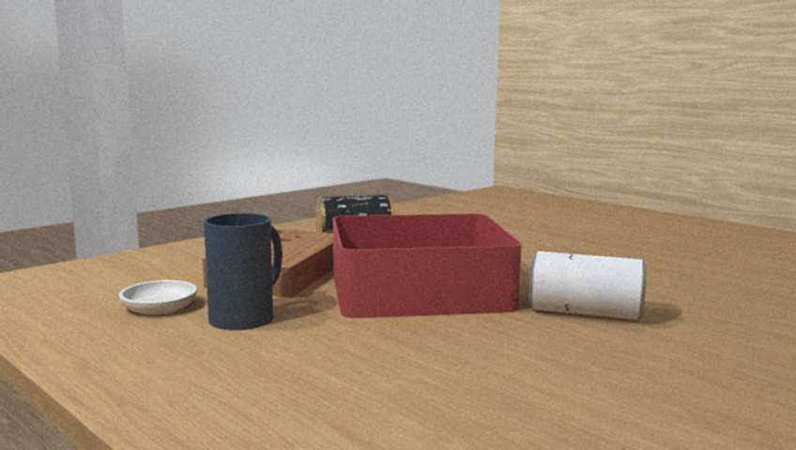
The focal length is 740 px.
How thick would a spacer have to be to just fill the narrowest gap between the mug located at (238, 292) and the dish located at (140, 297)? 3cm
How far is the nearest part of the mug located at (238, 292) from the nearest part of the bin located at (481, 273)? 6cm
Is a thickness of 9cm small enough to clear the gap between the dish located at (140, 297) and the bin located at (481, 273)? yes
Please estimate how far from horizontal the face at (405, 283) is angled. 90 degrees
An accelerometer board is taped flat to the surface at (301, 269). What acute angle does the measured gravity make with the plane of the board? 0 degrees
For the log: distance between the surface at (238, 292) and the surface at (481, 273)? 26cm
